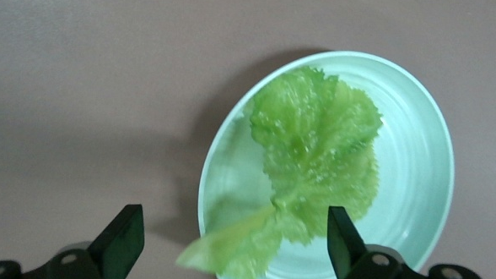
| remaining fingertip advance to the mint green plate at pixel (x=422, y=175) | 3.8in |
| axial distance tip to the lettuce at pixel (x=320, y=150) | 2.8in |
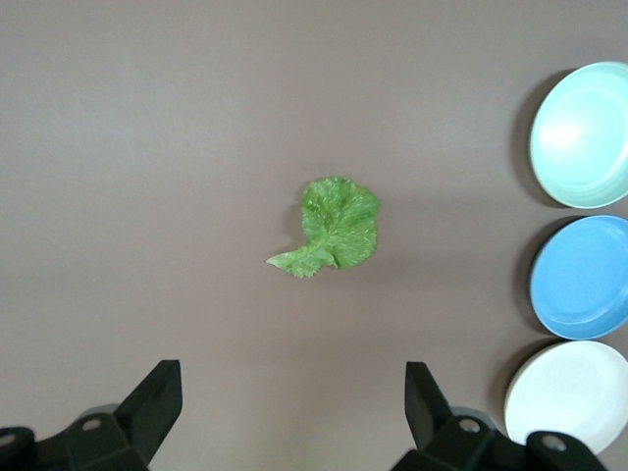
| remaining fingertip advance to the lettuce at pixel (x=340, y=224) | 14.5in |
